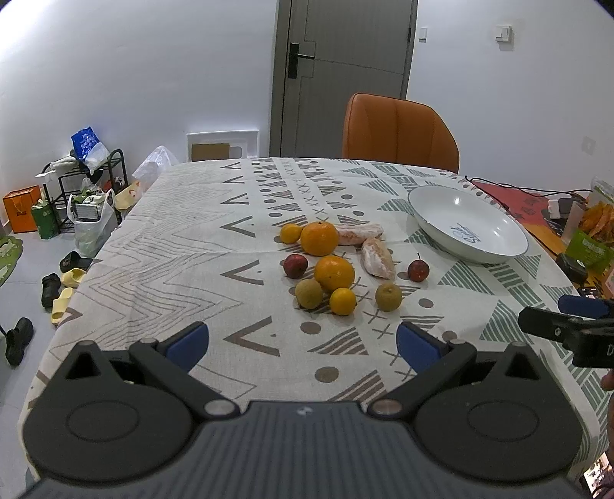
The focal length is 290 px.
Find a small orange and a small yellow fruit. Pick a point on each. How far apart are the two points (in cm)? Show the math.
Small orange: pixel (333, 271), depth ≈ 26.5 cm
Small yellow fruit: pixel (342, 302), depth ≈ 24.9 cm
Offset across the image ≈ 2.7 cm
Depth offset = 26.5 - 24.9 = 1.6 cm
Straight-line distance = √(offset across the image² + depth offset²) = √(2.7² + 1.6²) = 3.1 cm
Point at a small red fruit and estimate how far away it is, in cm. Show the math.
Location: (295, 265)
Edge pixels: (287, 275), (302, 255)
Span in pixels = √((302 - 287)² + (275 - 255)²) = 25 px
Real span ≈ 2.5 cm
Distance from the camera = focal length × real span / span in pixels = 290 × 2.5 / 25 = 29.0 cm
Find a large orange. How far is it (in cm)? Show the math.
Location: (318, 236)
Edge pixels: (300, 238), (338, 238)
Span in pixels = 338 - 300 = 38 px
Real span ≈ 4.2 cm
Distance from the camera = focal length × real span / span in pixels = 290 × 4.2 / 38 = 32.1 cm
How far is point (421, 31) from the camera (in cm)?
128.2
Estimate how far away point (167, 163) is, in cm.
146.7
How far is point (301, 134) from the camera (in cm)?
171.1
